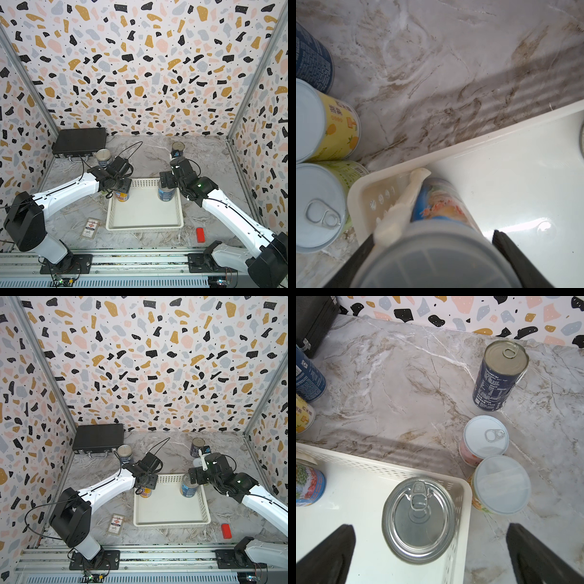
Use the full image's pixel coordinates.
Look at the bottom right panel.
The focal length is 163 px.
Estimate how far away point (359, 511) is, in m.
0.29
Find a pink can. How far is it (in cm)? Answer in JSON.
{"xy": [481, 440], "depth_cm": 27.1}
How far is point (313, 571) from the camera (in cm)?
6.5
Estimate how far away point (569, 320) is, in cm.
39.7
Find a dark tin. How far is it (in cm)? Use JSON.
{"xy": [498, 373], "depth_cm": 26.6}
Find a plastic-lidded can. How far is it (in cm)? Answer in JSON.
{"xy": [498, 483], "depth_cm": 22.1}
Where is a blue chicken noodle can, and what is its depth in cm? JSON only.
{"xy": [419, 519], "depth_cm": 18.7}
